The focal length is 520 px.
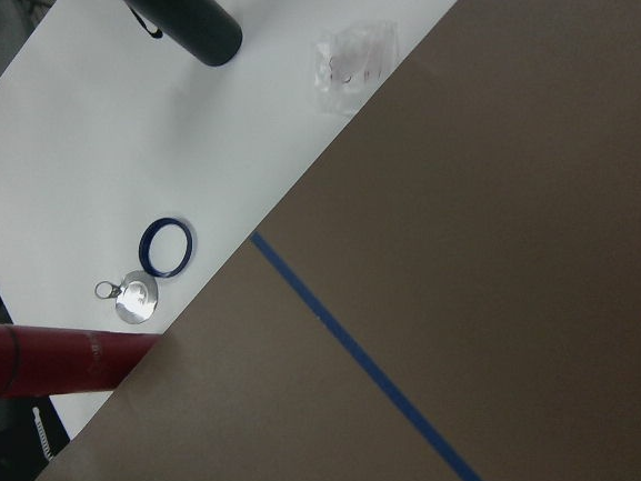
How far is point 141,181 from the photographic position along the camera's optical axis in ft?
2.224

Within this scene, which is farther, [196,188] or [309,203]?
[196,188]

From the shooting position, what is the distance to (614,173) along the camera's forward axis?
35.7 cm

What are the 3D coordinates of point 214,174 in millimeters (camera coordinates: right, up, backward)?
(-129, 80, -628)

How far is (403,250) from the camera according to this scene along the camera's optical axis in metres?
0.402

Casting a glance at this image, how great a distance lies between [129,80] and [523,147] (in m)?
0.580

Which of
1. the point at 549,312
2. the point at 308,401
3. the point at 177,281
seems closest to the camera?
the point at 549,312

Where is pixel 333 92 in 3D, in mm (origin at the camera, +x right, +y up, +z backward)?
(15, 168, -583)

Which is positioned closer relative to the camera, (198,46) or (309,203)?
(309,203)

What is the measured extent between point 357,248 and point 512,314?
5.00 inches

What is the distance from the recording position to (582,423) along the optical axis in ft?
1.084

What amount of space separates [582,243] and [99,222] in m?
0.584

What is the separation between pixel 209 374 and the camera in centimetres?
44.7

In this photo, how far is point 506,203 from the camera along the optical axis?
0.381m

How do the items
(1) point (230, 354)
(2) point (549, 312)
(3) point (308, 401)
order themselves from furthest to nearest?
(1) point (230, 354), (3) point (308, 401), (2) point (549, 312)

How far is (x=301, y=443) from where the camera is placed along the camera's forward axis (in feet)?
1.301

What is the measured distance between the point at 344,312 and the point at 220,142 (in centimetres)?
32.4

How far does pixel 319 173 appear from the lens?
45.3 centimetres

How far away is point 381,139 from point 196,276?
28.4 centimetres

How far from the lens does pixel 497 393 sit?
0.352m

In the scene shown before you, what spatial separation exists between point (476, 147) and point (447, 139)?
24 millimetres

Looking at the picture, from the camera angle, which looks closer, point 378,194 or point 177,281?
point 378,194

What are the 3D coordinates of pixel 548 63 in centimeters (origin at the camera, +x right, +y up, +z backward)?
(17.4, 13.5, -39.3)
